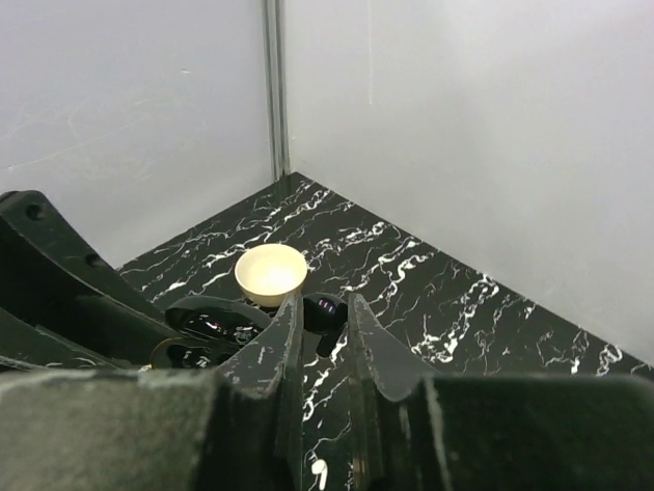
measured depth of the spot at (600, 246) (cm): 57.8
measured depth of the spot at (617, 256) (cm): 56.9
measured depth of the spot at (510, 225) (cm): 66.2
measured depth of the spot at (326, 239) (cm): 80.7
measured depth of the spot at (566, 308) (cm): 66.8
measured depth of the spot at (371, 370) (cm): 7.9
